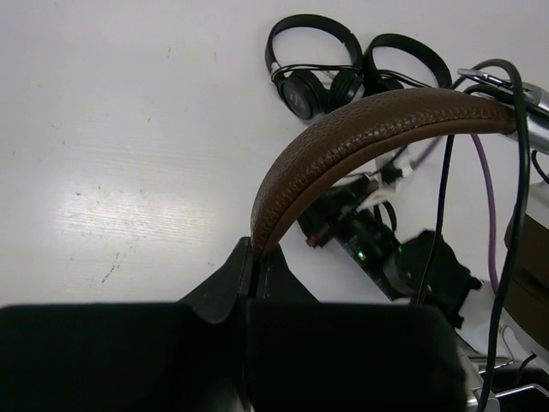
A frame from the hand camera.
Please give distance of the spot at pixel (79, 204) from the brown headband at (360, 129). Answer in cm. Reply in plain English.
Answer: As the crow flies, the spot at pixel (79, 204) to the brown headband at (360, 129) is 42.1 cm.
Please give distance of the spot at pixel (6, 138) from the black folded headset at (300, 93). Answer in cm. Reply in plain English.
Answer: As the crow flies, the spot at pixel (6, 138) to the black folded headset at (300, 93) is 37.2 cm.
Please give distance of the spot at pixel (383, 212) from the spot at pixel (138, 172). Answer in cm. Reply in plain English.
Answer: As the crow flies, the spot at pixel (383, 212) to the spot at pixel (138, 172) is 35.4 cm.
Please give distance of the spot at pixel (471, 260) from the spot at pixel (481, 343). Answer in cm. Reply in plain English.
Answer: As the crow flies, the spot at pixel (471, 260) to the spot at pixel (481, 343) is 24.6 cm.
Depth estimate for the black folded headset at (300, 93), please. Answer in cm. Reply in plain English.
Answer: The black folded headset at (300, 93) is at a depth of 44.5 cm.
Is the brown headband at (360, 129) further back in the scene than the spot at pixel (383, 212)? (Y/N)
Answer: N.
